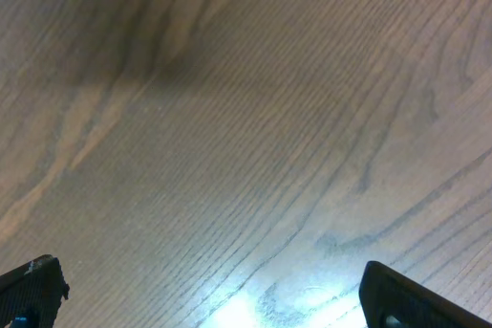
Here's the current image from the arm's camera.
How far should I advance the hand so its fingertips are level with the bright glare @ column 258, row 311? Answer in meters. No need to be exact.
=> 0.11 meters.
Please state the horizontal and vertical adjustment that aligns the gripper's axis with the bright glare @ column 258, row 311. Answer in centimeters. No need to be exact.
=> Right: 4 centimeters, down: 14 centimeters.
